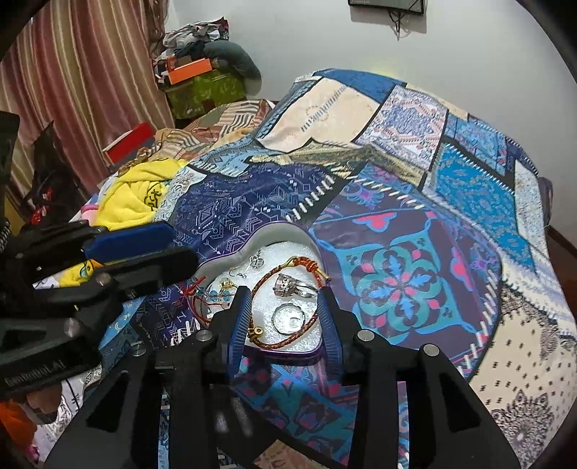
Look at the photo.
Between the jewelry seen at <295, 321> and the patchwork bedspread seen at <417, 202>, the object deeper in the scene is the patchwork bedspread.
Measured across, the jewelry seen at <295, 321> comes to 2.1 centimetres.
